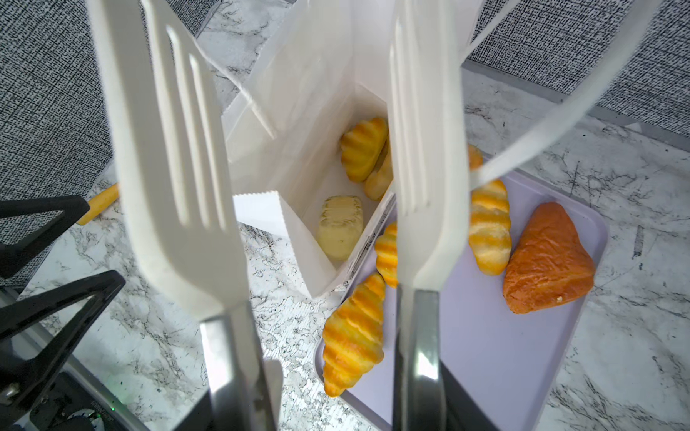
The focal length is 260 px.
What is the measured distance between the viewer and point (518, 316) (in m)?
0.358

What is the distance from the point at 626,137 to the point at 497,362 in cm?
36.3

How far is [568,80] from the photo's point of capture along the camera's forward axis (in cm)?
41.1

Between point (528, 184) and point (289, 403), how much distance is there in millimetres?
451

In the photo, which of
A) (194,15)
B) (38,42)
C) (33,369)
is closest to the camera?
(33,369)

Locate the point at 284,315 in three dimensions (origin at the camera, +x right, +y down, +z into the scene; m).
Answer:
(-0.092, 0.140, 0.392)

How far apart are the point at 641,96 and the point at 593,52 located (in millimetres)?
99

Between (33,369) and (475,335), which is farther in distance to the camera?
(475,335)

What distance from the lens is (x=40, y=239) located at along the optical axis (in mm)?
201

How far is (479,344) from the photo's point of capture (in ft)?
1.167

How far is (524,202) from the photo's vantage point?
38.3 centimetres

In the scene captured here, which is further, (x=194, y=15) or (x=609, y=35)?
(x=194, y=15)

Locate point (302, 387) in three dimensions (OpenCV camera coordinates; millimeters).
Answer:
(-60, 226, 371)

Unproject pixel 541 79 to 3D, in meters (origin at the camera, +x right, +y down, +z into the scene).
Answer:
(0.327, -0.212, 0.431)

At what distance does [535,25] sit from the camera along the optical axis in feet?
1.222

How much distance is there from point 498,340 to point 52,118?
77.7 centimetres

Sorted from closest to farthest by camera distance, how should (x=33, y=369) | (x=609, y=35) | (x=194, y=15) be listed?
(x=33, y=369)
(x=609, y=35)
(x=194, y=15)

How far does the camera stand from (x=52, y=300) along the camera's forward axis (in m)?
0.147

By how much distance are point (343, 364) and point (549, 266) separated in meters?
0.276

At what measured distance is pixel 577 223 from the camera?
370 millimetres

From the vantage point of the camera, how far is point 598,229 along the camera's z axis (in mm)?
367

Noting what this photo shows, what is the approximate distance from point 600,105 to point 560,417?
16.90 inches

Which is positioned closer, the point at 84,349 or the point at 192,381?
the point at 192,381
